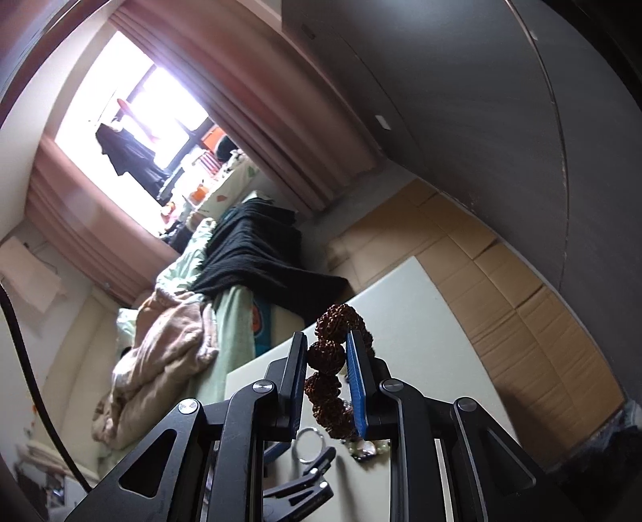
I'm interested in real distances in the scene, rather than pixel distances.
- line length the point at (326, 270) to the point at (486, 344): 85.3 cm.
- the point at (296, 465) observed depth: 24.9 cm.
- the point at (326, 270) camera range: 125.8 cm.
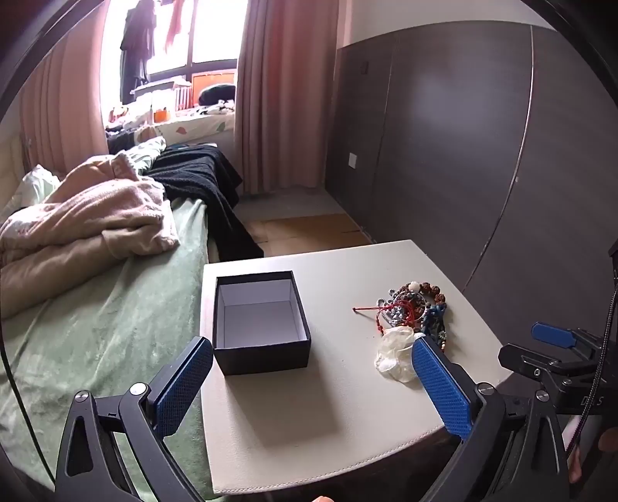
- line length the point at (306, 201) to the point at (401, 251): 128.0 cm.
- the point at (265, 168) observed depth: 151.1 cm.
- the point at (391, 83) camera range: 82.1 cm.
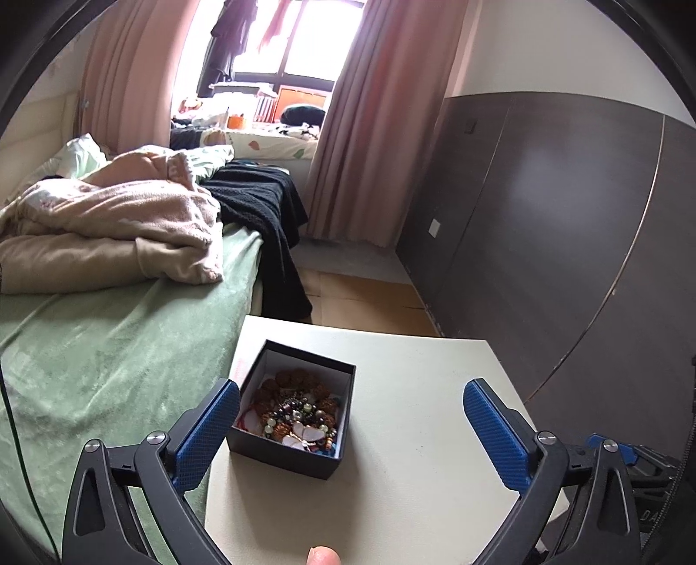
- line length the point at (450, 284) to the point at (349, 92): 115.3 cm.
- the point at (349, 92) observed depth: 112.6 cm.
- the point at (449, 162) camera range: 123.5 cm.
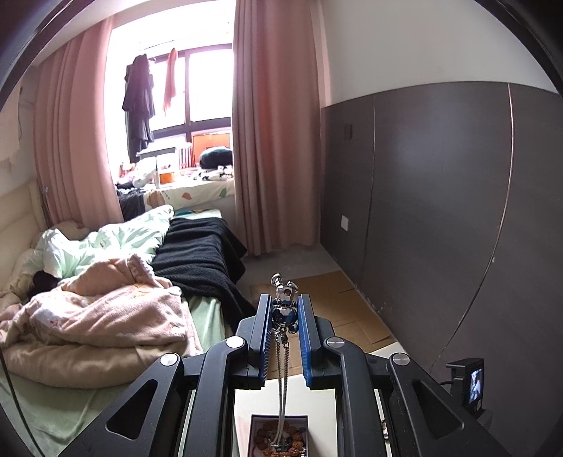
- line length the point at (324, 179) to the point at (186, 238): 110.7 cm.
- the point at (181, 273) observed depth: 71.4 cm.
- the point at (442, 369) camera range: 60.8 cm.
